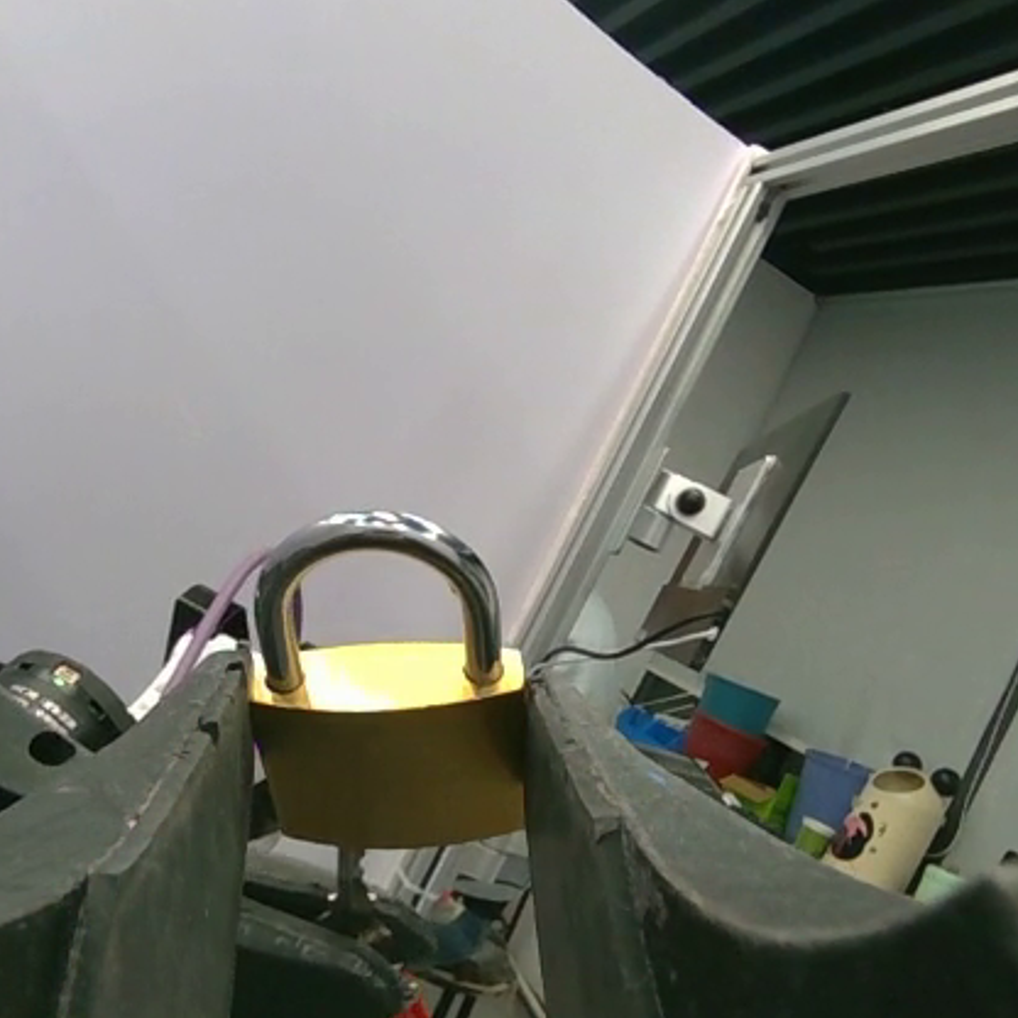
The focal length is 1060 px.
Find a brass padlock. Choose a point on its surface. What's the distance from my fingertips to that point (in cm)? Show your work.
Where the fingertips would meet: at (387, 680), depth ≈ 14.9 cm
Brass padlock: at (390, 720), depth ≈ 12.9 cm
Ahead = object depth - fingertip depth = 12.9 - 14.9 = -2.0 cm
Right of the fingertips ≈ 0.1 cm
Down from the fingertips ≈ 0.3 cm
Distance = √(ahead² + right² + down²) = √((-2.0)² + 0.1² + 0.3²) = 2.0 cm
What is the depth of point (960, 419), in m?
3.24
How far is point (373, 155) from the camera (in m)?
0.80
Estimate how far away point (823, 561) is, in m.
3.50
